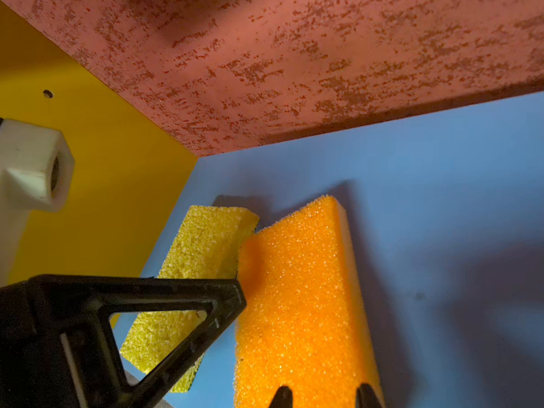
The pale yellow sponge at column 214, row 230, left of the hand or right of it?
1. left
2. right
1
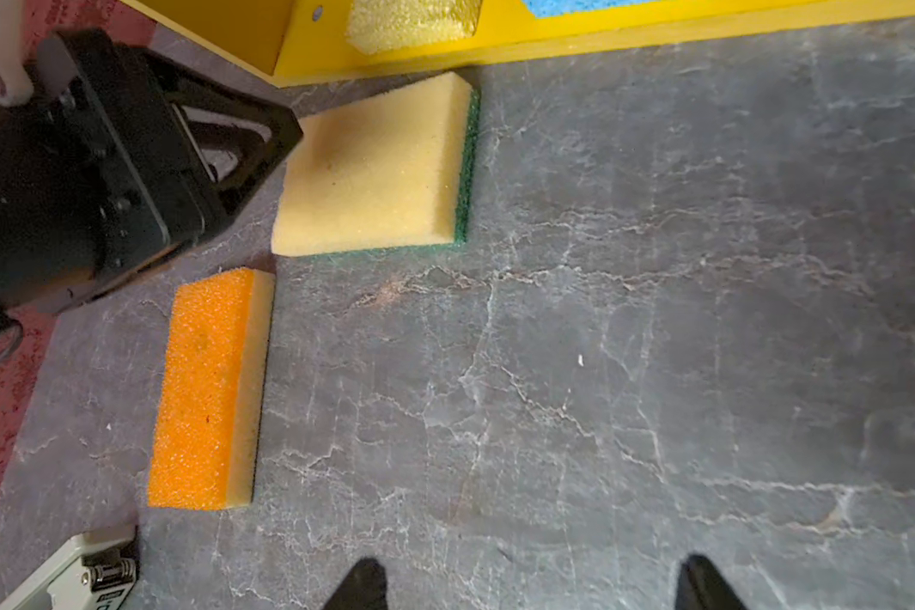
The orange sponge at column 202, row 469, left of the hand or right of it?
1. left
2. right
1
